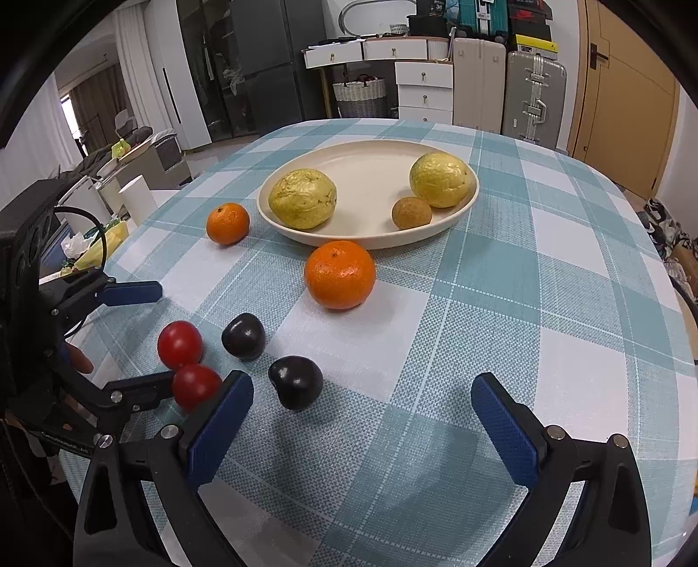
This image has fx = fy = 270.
(1) Is the cream plate at [371, 175] farther from the camera than the dark plum at [295, 382]?
Solution: yes
(2) Is point [211, 118] farther from the camera than point [216, 241]?
Solution: yes
(3) Is point [243, 134] farther from the camera than point [465, 192]?
Solution: yes
(4) Is point [366, 409] farther from the camera than point [217, 239]?
Solution: no
(5) I want to know how far point [577, 206] is from the camera. I need it in millimeters. Number only.
Solution: 238
(6) The dark plum at [295, 382] is how far from the cream plate at [371, 175]? I need it in millimeters. Number only.
Solution: 244
(7) Give the 3D distance separating point [366, 409] and point [217, 239]. I need it in millimeters. Number only.
Solution: 199
